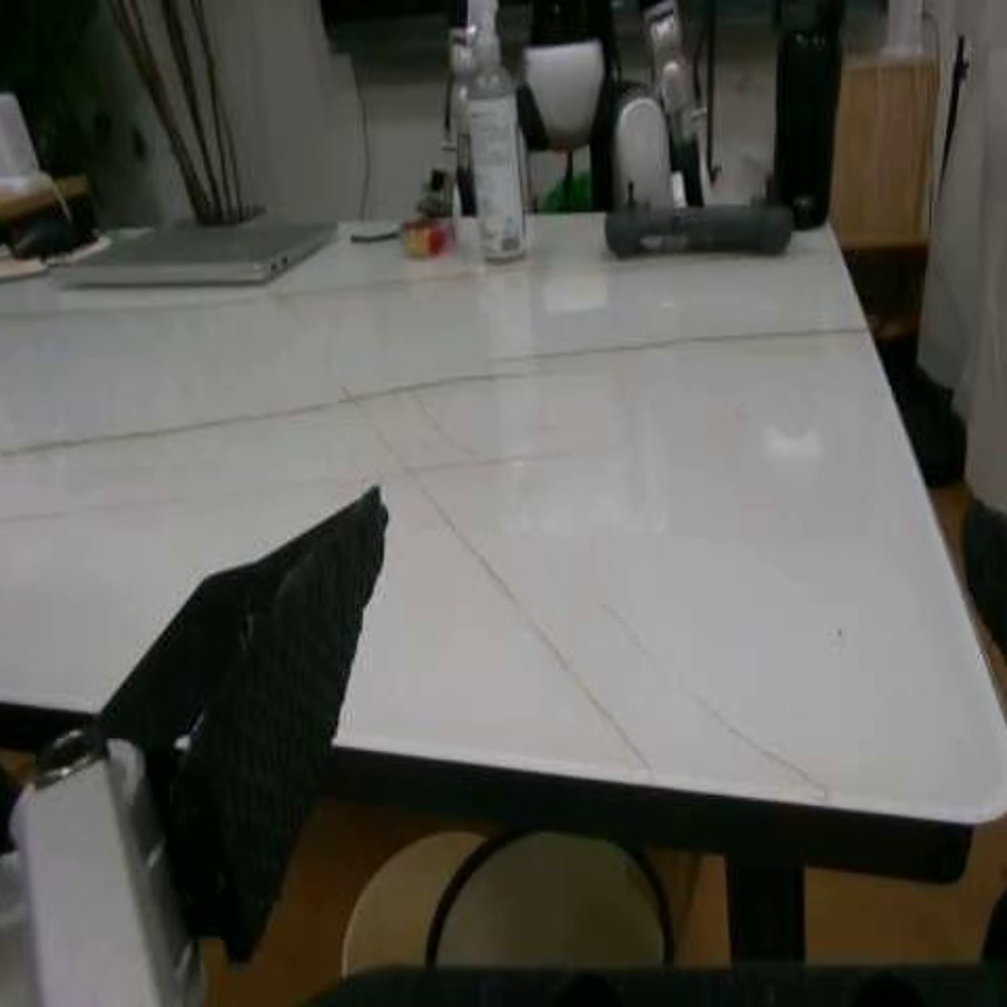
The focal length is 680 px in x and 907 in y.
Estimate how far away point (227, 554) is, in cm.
41.4
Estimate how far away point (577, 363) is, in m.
0.585
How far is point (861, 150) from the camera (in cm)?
209.3
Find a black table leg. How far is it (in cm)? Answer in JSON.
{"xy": [766, 907], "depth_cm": 39.8}
